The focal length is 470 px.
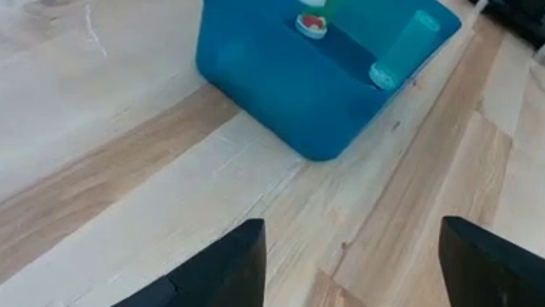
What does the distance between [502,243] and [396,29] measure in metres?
0.33

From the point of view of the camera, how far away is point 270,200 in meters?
0.25

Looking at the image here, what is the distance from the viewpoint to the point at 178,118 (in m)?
0.26

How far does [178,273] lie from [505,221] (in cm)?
29.8

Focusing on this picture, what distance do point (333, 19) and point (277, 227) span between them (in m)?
0.24

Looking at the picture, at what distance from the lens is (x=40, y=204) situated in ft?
0.66

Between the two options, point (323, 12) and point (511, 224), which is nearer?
point (511, 224)

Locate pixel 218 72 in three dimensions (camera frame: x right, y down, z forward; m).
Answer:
(-0.032, -0.049, 0.285)

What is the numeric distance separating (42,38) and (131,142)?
84mm

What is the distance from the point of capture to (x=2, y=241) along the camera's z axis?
0.18 metres

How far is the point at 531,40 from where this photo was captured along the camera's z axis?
622mm

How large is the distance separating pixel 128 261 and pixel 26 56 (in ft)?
0.42

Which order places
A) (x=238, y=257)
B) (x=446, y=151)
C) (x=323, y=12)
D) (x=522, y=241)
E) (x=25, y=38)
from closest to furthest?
1. (x=238, y=257)
2. (x=25, y=38)
3. (x=522, y=241)
4. (x=446, y=151)
5. (x=323, y=12)

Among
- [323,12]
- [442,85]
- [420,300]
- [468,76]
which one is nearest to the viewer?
[420,300]

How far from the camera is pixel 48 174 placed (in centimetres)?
21.0

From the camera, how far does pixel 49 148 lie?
0.22m

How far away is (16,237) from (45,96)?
0.264 feet

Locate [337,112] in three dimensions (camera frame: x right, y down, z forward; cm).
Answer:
(3.5, -2.2, 24.8)

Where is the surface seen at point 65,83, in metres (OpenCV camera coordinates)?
(-0.106, -0.036, 0.249)

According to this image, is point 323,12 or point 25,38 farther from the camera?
point 323,12

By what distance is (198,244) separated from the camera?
0.21 m

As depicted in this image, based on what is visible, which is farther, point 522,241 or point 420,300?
point 522,241

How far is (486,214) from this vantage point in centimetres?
31.3
